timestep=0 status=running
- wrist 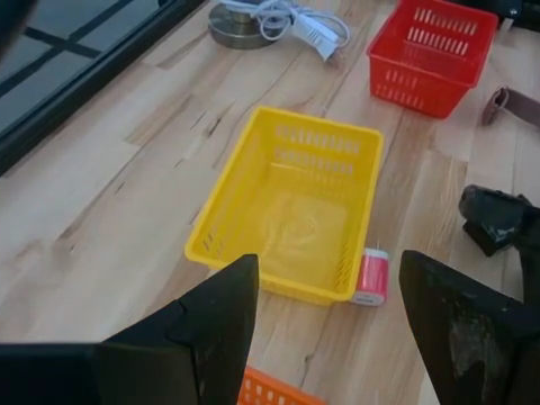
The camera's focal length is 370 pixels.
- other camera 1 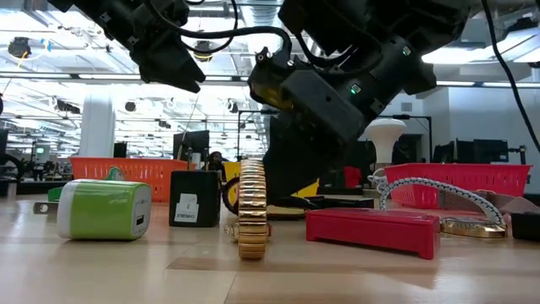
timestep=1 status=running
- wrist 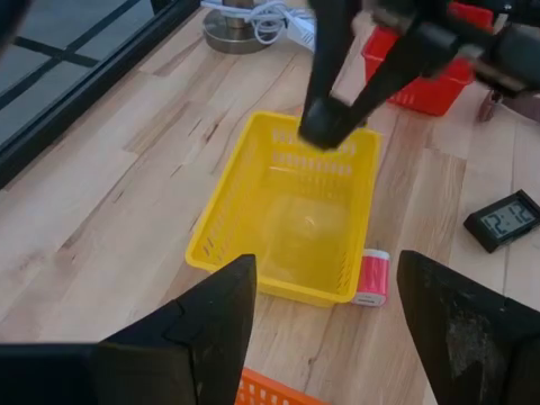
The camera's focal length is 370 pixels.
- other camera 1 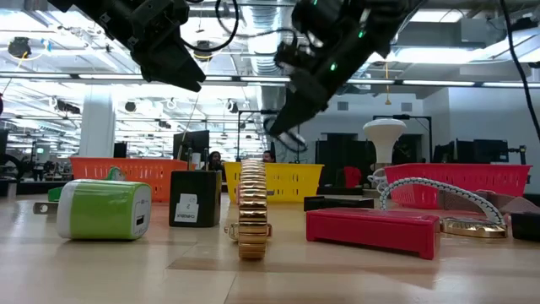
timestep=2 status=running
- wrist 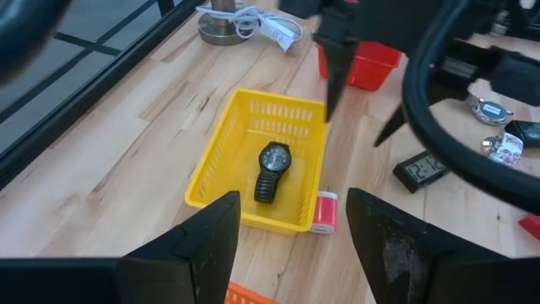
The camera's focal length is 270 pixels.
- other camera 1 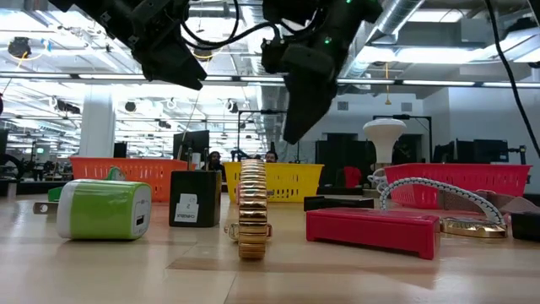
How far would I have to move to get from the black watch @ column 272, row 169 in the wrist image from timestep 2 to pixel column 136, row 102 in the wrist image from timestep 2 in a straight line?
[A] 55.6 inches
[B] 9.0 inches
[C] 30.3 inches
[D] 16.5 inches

B

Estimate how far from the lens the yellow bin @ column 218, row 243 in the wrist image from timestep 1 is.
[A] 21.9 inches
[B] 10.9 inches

B

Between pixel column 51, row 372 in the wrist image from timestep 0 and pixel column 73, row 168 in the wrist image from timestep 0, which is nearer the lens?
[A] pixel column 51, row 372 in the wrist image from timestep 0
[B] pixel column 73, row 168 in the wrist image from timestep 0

A

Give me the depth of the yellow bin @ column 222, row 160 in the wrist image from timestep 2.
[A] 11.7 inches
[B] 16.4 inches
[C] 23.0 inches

A

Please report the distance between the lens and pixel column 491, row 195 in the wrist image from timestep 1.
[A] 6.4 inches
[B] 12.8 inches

B

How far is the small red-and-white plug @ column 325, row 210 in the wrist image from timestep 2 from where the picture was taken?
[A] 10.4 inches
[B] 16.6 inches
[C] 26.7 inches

A

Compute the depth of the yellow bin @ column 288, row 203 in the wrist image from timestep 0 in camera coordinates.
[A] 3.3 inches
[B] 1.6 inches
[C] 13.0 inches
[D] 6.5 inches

C

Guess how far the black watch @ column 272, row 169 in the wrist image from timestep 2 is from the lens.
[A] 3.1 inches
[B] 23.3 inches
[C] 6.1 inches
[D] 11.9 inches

D

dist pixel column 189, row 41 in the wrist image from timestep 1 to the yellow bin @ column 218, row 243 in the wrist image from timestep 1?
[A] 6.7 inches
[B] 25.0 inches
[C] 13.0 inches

C

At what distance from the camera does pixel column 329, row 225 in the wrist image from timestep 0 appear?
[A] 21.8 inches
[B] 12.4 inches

B

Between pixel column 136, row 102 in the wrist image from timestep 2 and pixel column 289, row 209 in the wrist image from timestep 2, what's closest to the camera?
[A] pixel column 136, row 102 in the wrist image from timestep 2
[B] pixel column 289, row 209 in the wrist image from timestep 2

B

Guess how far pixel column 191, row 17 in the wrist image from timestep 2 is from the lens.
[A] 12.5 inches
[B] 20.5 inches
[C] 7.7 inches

B

